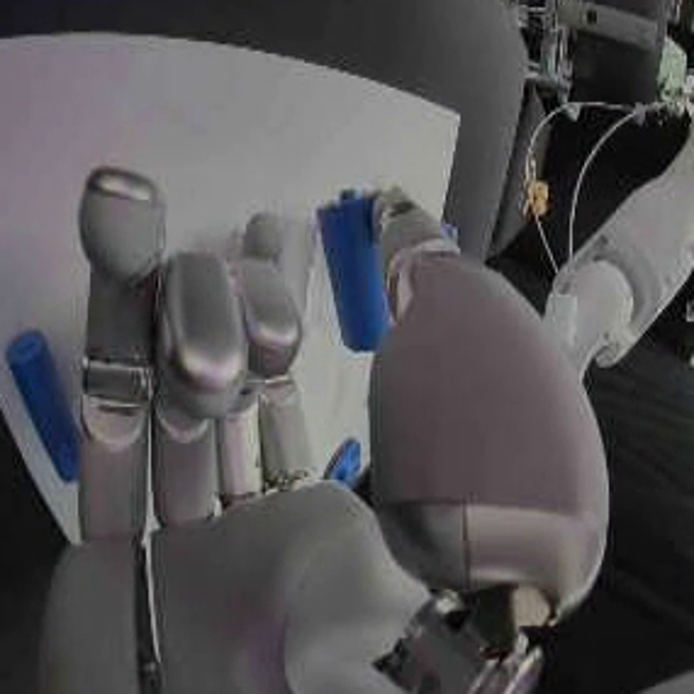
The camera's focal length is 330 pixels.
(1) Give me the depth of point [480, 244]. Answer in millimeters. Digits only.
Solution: 580
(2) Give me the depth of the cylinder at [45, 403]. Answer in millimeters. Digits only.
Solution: 81
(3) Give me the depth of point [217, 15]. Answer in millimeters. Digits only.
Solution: 93
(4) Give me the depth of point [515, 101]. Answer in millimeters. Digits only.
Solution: 482
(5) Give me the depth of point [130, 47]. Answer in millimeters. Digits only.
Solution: 74
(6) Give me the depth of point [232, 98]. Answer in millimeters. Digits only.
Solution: 113
